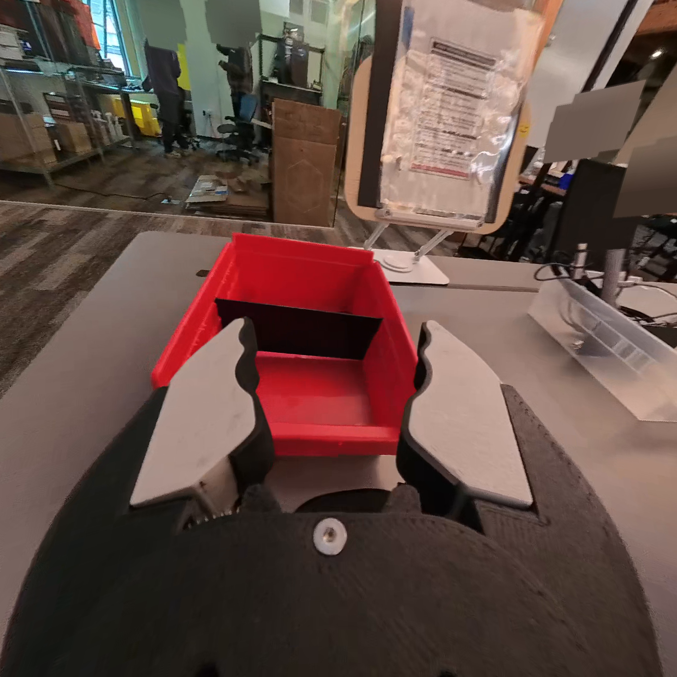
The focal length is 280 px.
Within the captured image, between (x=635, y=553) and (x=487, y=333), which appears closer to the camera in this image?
(x=635, y=553)

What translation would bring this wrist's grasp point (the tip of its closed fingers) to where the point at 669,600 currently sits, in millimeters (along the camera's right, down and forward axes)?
(277, 228, 93)

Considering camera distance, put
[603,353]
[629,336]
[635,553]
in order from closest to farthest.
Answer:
[635,553] → [629,336] → [603,353]

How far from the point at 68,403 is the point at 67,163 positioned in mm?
3776

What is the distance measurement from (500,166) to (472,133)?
0.08 meters

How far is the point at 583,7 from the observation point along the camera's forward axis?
3.63m

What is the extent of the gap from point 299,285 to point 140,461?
1.351 feet

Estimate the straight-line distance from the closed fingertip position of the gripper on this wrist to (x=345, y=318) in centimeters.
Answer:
20.2

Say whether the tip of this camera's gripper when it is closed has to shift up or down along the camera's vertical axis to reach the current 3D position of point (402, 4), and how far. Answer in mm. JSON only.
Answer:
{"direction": "up", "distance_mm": 476}

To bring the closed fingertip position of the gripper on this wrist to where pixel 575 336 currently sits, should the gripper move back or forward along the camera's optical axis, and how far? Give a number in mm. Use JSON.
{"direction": "forward", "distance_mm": 350}

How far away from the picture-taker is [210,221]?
259.2 cm

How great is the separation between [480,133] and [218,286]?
0.52 meters

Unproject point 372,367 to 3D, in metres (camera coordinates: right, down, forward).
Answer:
(0.043, 0.036, 0.356)

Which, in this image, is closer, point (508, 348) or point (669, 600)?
point (669, 600)

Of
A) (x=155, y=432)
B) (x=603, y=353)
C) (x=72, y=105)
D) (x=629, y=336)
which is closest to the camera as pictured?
(x=155, y=432)

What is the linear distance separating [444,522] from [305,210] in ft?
9.92

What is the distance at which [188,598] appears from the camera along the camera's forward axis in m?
0.04

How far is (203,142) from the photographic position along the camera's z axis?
4.79m

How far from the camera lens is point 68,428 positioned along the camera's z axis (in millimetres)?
263

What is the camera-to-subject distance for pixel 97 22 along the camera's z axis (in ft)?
12.34

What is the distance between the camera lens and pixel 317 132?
93.89 inches

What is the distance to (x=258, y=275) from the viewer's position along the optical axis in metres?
0.44

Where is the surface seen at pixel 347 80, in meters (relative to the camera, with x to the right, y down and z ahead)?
(0.125, -3.586, 3.954)

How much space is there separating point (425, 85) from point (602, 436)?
575mm

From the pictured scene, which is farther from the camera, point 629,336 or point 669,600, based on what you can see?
point 629,336

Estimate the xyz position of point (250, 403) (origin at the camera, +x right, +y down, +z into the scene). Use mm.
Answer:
(-25, 19, 82)

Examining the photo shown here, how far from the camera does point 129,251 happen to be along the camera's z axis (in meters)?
0.52
